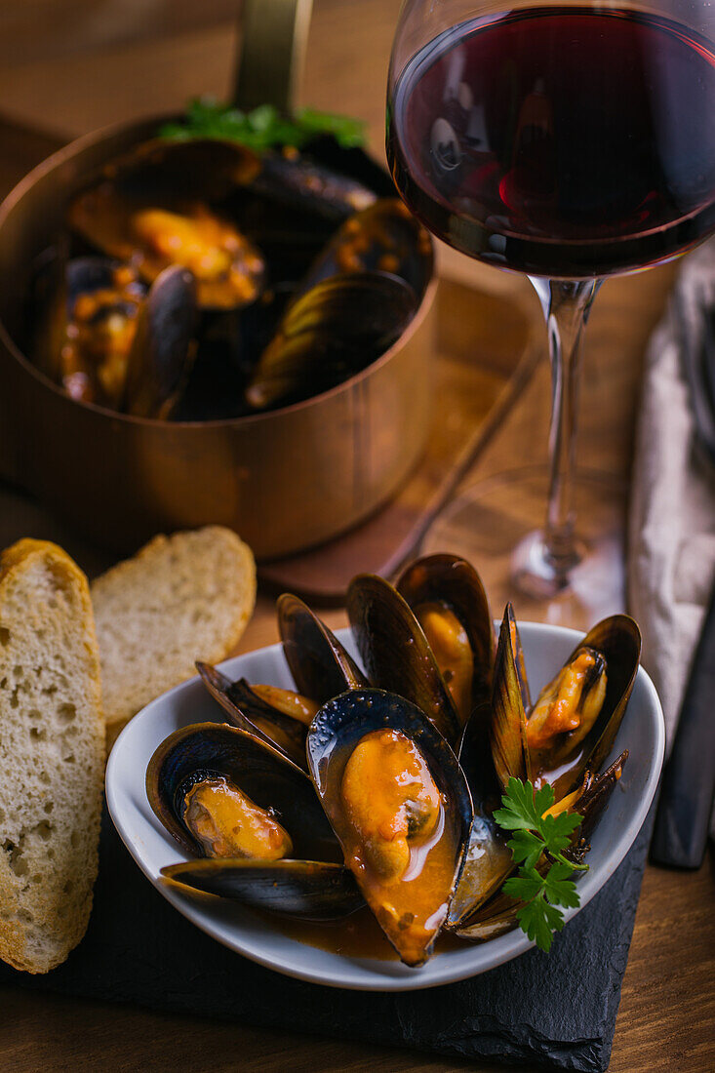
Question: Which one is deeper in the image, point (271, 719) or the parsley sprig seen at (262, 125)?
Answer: The parsley sprig seen at (262, 125).

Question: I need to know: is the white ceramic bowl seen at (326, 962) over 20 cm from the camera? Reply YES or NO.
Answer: YES.

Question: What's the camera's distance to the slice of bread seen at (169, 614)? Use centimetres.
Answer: Approximately 51.7 cm.

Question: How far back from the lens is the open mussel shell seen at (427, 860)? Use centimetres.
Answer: Approximately 40.8 cm.

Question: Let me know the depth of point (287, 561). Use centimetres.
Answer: Approximately 54.6 cm.

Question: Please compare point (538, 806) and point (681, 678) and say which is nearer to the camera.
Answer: Point (538, 806).

